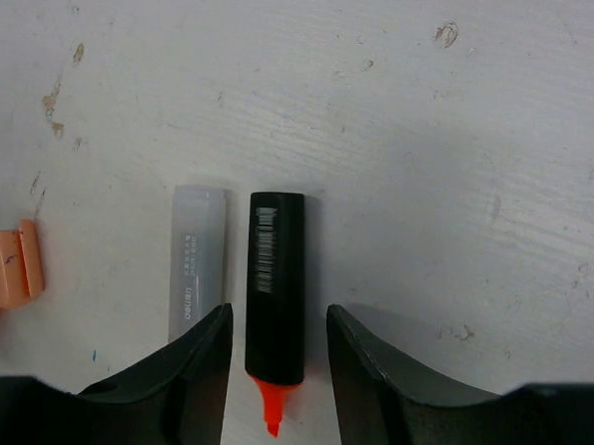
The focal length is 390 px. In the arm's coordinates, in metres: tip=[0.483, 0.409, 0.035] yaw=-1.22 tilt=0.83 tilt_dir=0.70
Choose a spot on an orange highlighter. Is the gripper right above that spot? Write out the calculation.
Orange highlighter: at (276, 296)
Going straight down, the gripper lands at: (279, 292)
Gap right in the image ~ -0.002 m
Gap up in the image ~ -0.002 m
Image right, in the arm's axes = (cos(yaw), sin(yaw)) = (cos(-1.22), sin(-1.22)) = (0.344, -0.939)
Image up, in the arm's axes = (-sin(yaw), cos(yaw)) = (0.939, 0.344)
Move = gap right * image right + gap up * image up = -0.002 * (0.344, -0.939) + (-0.002) * (0.939, 0.344) = (-0.003, 0.001) m
Goal = tip + move = (0.483, 0.409) + (-0.003, 0.001) = (0.480, 0.410) m
Distance to move = sqrt((-0.003)**2 + 0.001**2) = 0.003 m
Lined up (within 0.02 m)? 0.003 < 0.02, so yes
